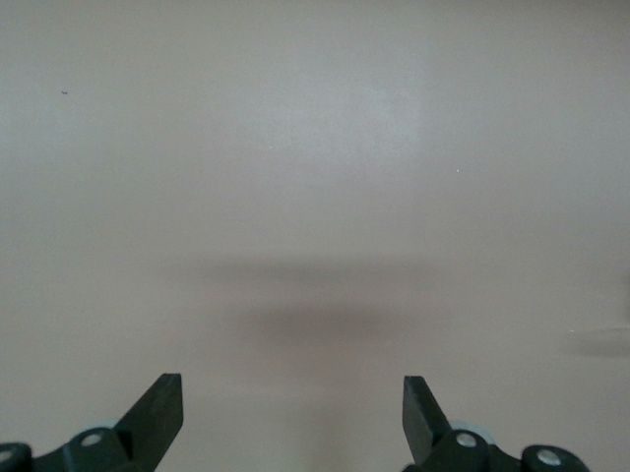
(1) Along the viewing direction, how far away is the point at (559, 311)?
A) 23in
B) 49in
C) 106in
Solution: A
(2) Along the viewing direction, how far away is the point at (509, 308)?
A) 9in
B) 23in
C) 14in
D) 5in
Solution: B
(3) Along the viewing direction, how far away is the point at (127, 111)?
A) 12in
B) 22in
Solution: B
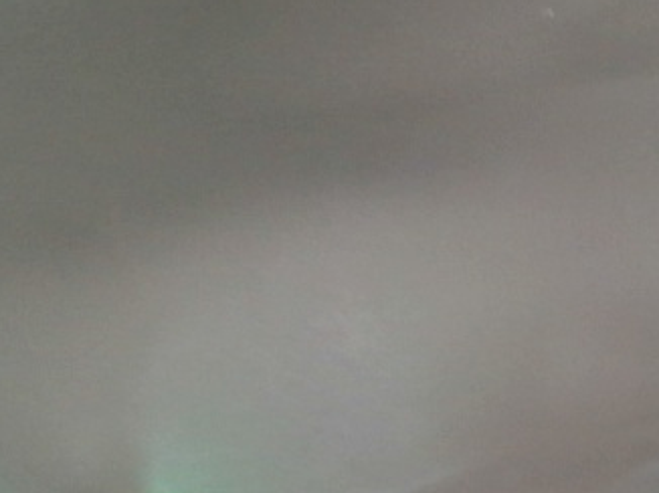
(4) Along the viewing direction, how far away is the point at (520, 364)?
A) 21in
B) 10in
C) 14in
D) 31in
Solution: A
(5) Along the viewing direction, how far away is the point at (465, 154)?
A) 17in
B) 35in
Solution: A
(6) Along the viewing direction, how far away is the point at (136, 483)?
A) 13in
B) 8in
C) 23in
Solution: C
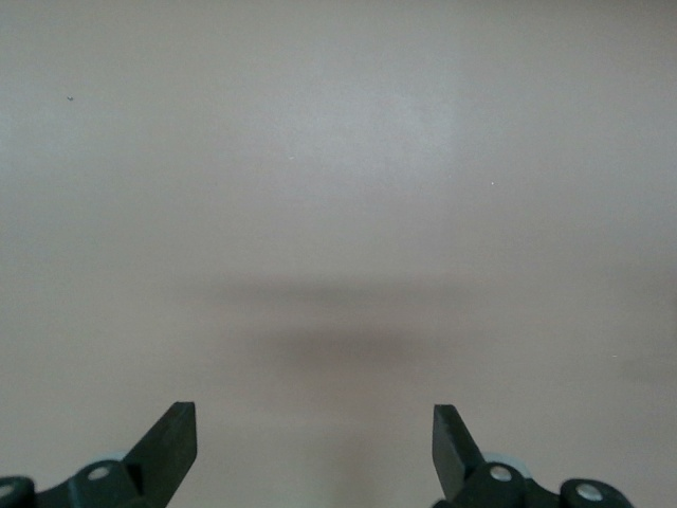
(7) Along the viewing direction, how far away is the point at (446, 450)?
A) 23in
B) 5in
C) 48in
D) 11in
Solution: B
(8) Along the viewing direction, how far away is the point at (140, 308)?
A) 24in
B) 13in
C) 44in
D) 7in
Solution: A
(9) Along the viewing direction, how far away is the point at (628, 365)?
A) 23in
B) 34in
C) 16in
D) 49in
Solution: A
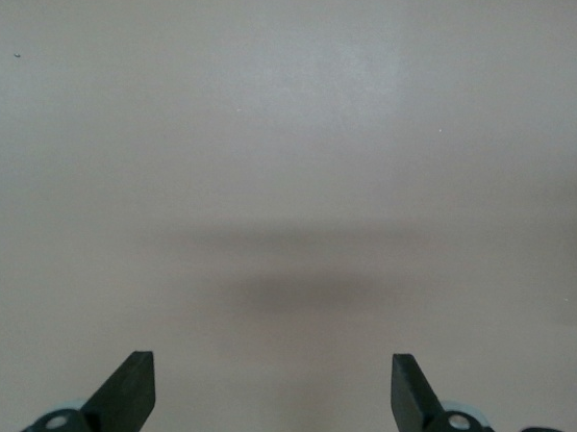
(10) Along the viewing direction, how far away is the point at (136, 338)?
A) 13in
B) 25in
C) 7in
Solution: B
(11) Along the viewing direction, how far away is the point at (329, 93)?
A) 12in
B) 21in
Solution: B
(12) Along the viewing direction, how far away is the point at (96, 425)?
A) 3in
B) 5in
Solution: B
